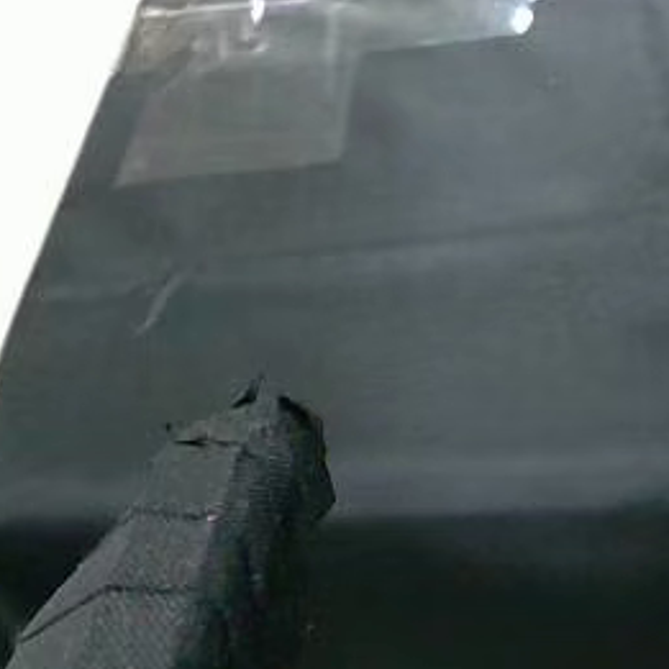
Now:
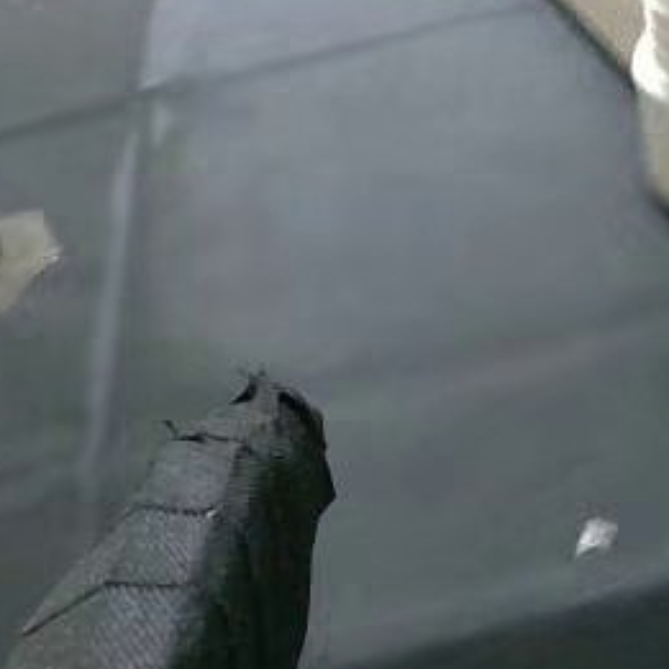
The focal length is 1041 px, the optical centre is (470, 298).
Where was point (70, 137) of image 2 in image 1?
out of view
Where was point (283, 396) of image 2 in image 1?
on the gripper
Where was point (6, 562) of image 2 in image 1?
out of view
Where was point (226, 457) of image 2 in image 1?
on the gripper
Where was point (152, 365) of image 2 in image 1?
out of view
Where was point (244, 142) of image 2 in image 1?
out of view
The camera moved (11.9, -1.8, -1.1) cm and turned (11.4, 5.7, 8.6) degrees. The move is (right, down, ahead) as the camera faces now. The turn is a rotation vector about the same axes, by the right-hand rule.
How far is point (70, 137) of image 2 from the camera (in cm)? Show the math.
In image 1: out of view, so can't triangulate
Depth by eye: about 37.7 cm
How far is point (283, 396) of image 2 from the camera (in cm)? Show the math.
In image 1: it moves with the camera, so can't triangulate
Depth by eye: about 9.8 cm
